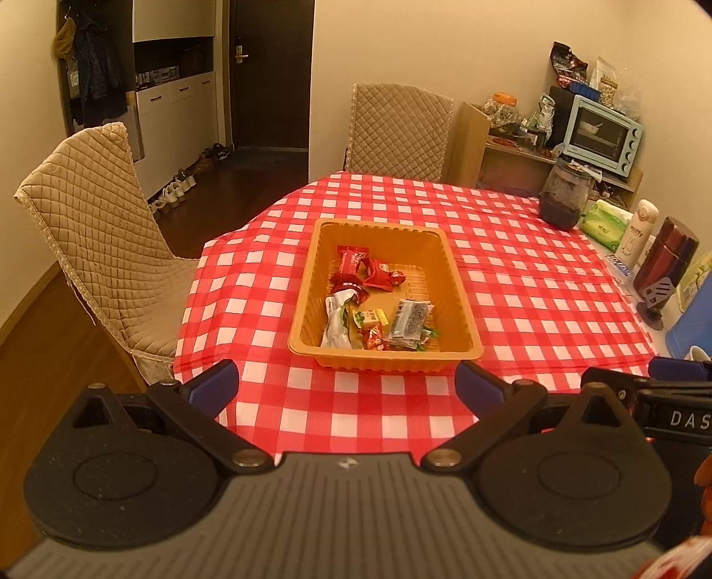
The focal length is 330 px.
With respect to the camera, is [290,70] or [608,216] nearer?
[608,216]

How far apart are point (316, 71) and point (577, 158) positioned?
50.99 inches

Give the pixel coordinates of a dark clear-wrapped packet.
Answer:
(410, 319)

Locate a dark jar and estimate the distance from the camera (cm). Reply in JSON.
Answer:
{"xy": [563, 196], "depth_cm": 69.2}

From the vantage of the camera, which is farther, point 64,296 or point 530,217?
point 64,296

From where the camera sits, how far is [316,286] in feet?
1.452

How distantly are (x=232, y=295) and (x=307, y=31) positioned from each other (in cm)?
302.4

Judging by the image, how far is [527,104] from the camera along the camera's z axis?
51.63 inches

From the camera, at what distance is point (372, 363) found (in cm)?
36.9

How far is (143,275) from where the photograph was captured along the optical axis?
35.81 inches

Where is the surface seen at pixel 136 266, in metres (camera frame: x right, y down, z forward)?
(-0.647, -0.045, 0.876)

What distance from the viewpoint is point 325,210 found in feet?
2.284

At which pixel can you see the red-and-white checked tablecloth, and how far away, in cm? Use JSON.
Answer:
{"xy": [534, 290], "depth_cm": 53.8}

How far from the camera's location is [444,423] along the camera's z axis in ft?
1.125

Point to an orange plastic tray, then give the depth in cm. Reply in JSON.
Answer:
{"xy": [450, 272], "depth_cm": 46.0}

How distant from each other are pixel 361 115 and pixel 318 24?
547 millimetres

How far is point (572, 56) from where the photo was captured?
42.44 inches

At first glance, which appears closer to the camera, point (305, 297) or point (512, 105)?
point (305, 297)

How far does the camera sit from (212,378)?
0.374 feet

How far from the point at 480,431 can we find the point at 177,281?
1097 millimetres

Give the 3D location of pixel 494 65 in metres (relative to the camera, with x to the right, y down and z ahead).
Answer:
(0.710, -1.034, 1.227)
